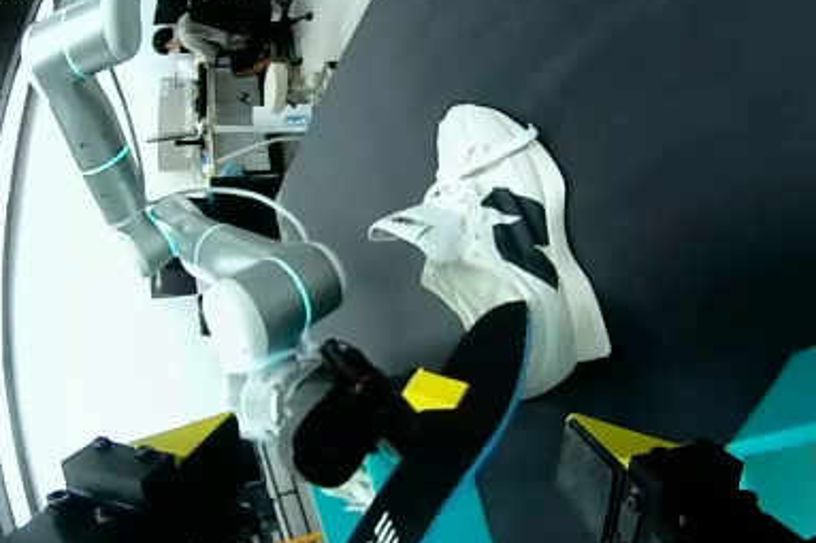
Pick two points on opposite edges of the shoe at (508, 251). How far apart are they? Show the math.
Real size ≈ 13.9 cm
Opposite edges: (450, 308), (563, 198)
Size in the image = √((563 − 450)² + (308 − 198)²) = 158 px
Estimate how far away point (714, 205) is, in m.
0.261
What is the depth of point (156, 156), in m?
3.283
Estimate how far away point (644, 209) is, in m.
0.315
